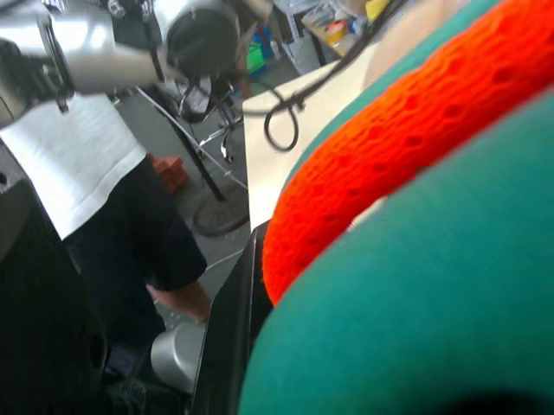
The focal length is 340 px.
At which pixel can you see a white shirt, and how far away, in inches?

[86, 163], 23.7 inches

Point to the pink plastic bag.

There isn't a pink plastic bag in this view.

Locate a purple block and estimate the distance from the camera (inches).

I don't see any purple block in this image.

